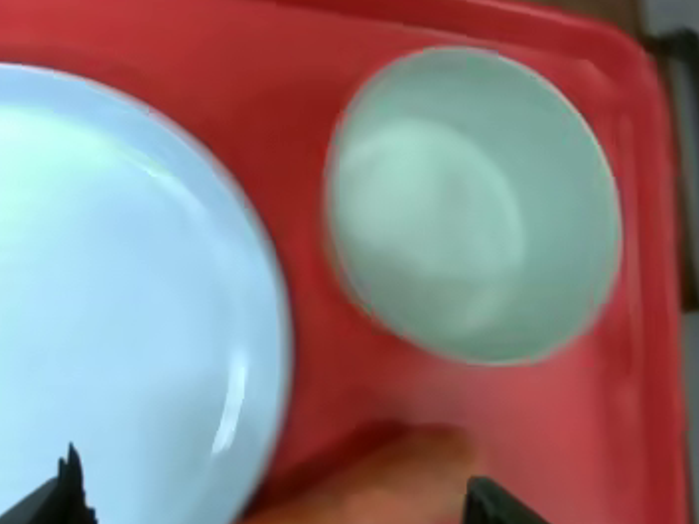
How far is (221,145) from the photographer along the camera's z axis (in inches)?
9.79

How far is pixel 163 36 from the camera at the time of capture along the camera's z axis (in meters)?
0.241

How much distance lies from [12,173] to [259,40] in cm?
11.0

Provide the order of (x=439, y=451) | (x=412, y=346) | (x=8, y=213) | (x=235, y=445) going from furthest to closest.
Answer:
(x=412, y=346), (x=439, y=451), (x=235, y=445), (x=8, y=213)

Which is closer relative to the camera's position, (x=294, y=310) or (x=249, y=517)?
(x=249, y=517)

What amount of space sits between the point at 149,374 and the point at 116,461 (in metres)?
0.033

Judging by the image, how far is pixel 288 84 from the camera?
26.5cm

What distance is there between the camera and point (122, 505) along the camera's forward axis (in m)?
0.218

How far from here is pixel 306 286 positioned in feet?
0.859

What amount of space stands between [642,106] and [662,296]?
3.91 inches

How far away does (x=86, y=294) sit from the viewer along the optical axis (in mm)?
219

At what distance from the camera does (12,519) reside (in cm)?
7.2

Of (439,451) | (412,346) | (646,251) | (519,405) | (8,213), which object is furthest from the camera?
(646,251)

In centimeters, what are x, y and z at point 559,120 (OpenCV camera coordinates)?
(8.3, -5.7, 27.2)

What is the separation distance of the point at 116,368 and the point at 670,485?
0.920ft

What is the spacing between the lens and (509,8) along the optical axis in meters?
0.309

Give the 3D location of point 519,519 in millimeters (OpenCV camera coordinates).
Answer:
(20, 31, 79)

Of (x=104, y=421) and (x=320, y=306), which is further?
(x=320, y=306)

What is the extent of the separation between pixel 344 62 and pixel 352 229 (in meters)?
0.072

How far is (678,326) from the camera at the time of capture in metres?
0.368

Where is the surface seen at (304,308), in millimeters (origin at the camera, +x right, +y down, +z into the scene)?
(-19, 19, 260)

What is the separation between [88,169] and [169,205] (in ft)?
0.102

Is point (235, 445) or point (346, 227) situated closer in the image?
point (235, 445)
